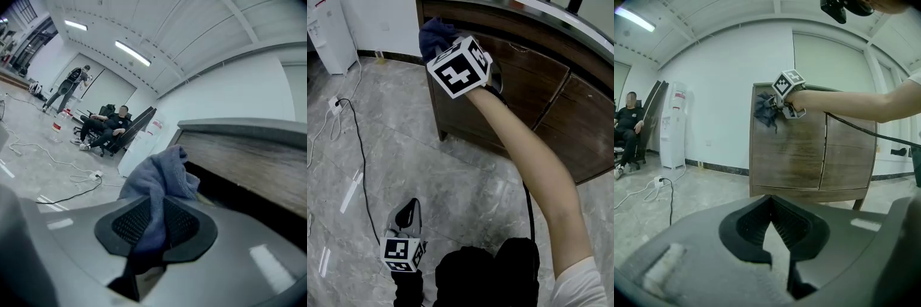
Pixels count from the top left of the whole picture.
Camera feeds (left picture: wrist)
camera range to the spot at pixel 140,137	1.43 meters
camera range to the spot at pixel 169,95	2.48 meters
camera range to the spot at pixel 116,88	2.83 meters
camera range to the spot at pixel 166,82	2.45 meters
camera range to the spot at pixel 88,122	1.36 meters
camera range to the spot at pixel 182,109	1.38 meters
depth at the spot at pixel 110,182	1.11 meters
